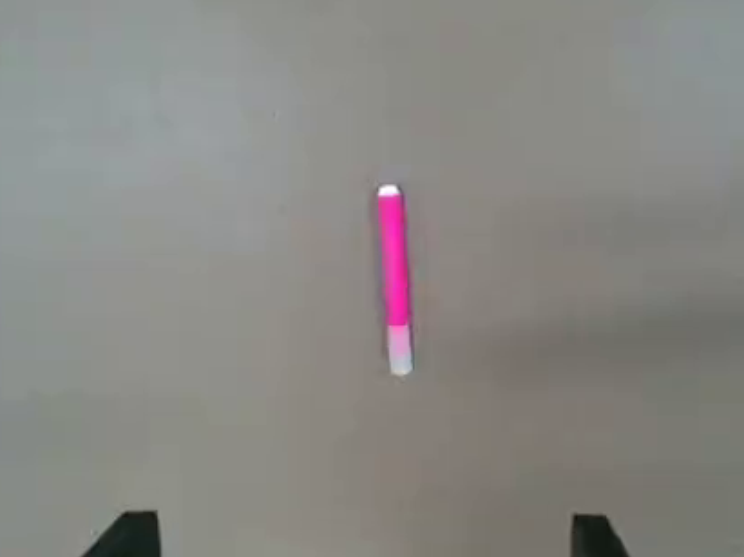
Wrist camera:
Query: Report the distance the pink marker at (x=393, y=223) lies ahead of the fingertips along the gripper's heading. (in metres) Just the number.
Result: 0.33
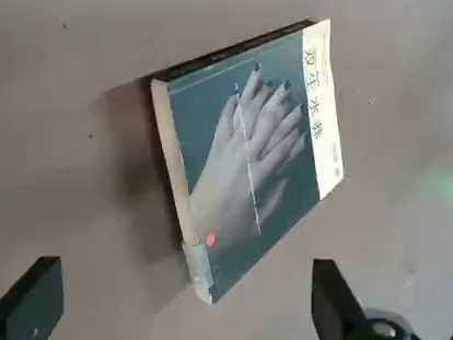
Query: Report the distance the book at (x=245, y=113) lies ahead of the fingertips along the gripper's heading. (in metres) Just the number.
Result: 0.16
